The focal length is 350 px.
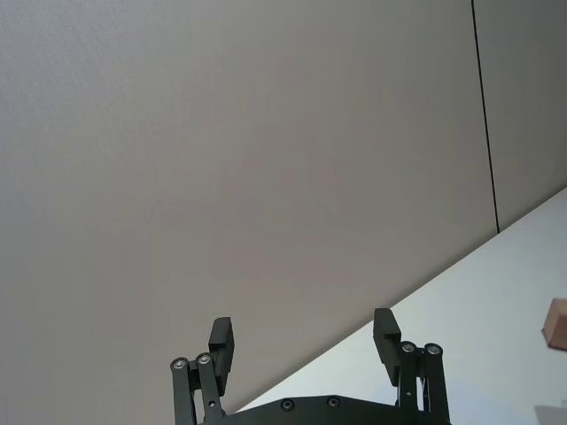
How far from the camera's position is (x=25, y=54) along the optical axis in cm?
20.8

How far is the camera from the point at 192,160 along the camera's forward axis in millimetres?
274

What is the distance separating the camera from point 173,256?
0.929ft

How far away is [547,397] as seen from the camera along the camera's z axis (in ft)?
0.92

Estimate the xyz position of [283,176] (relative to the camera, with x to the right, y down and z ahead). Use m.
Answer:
(0.001, -0.034, 0.320)

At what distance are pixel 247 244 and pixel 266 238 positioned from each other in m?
0.02

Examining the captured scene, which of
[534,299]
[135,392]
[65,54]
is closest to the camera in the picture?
[65,54]

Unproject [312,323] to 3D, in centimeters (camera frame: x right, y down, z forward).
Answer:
(3.3, 12.0, 38.3)

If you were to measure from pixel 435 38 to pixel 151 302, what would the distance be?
0.39 meters

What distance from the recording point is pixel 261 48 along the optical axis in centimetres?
28.2

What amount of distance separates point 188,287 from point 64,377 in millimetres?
110

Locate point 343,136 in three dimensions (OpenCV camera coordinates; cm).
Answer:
(6.0, -7.7, 34.6)

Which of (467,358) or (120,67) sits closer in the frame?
(120,67)

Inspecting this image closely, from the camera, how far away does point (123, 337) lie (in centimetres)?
27.7

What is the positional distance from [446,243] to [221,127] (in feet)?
1.18

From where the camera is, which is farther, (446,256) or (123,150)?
(446,256)

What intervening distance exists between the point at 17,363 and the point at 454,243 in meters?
0.50

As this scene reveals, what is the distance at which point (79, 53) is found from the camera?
22.2 centimetres

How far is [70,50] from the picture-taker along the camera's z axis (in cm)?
21.9

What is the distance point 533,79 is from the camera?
0.48 m

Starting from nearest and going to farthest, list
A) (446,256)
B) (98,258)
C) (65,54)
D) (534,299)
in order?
(65,54) → (98,258) → (534,299) → (446,256)

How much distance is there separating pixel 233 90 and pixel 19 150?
0.15 metres
